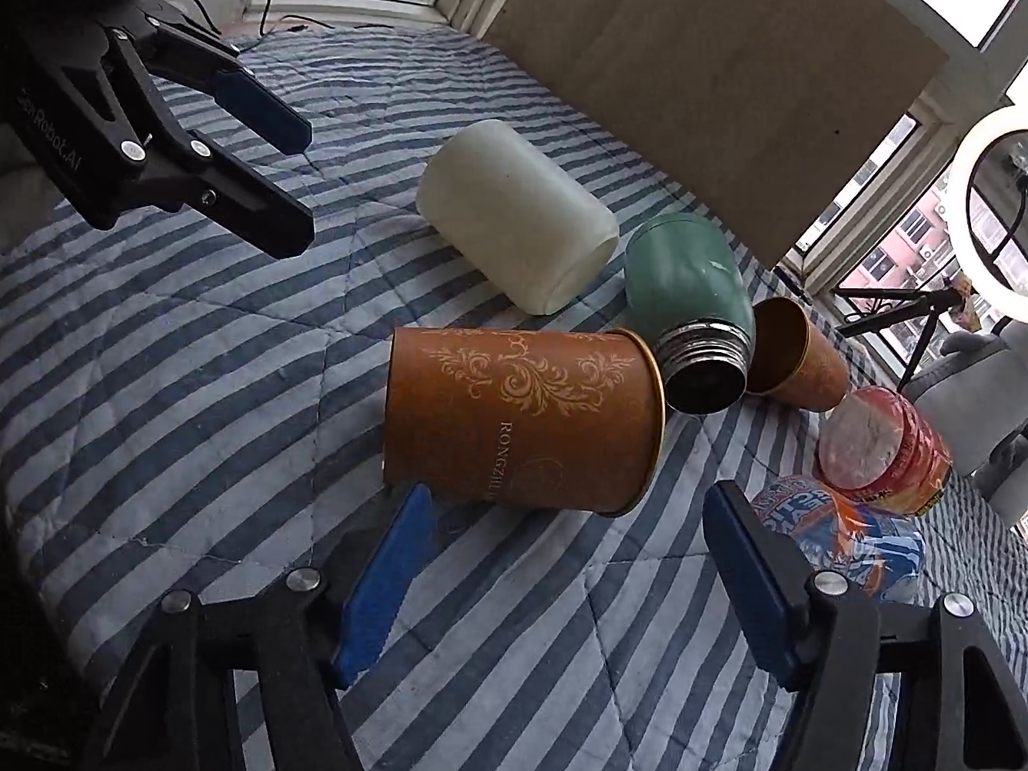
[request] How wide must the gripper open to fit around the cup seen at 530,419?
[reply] 2.3 in
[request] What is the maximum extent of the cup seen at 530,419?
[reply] 3.4 in
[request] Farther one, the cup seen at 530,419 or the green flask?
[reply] the green flask
